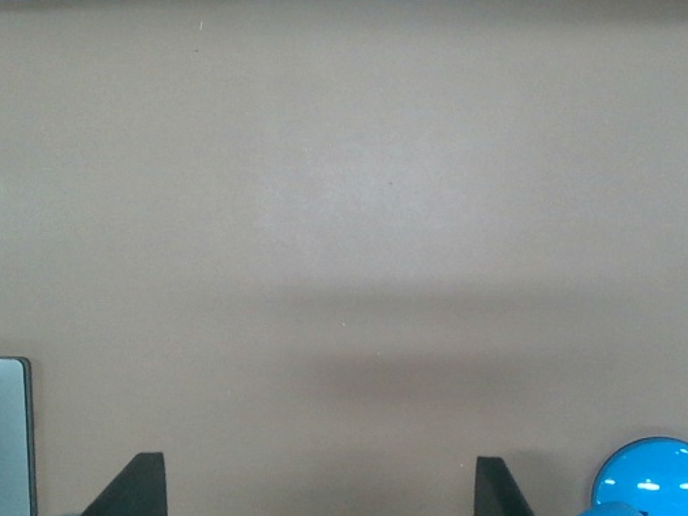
Question: Find the distance between the spot at pixel <571, 129> and the camera. (in centimetres)
Answer: 53.8

Question: How far are the spot at pixel <299, 285> and the spot at pixel <23, 100> from each other in centimetres?
Answer: 35.9

Question: Could you work out the distance between the spot at pixel <571, 129> and the spot at pixel <142, 438> in centimetres?
Answer: 57.1

Question: The spot at pixel <130, 242> is how far from the camera in centimetres?
Answer: 58.0

Question: Estimate the distance that separates the spot at pixel <150, 176> and the spot at pixel <351, 477>. (in centimetres)
Answer: 39.2

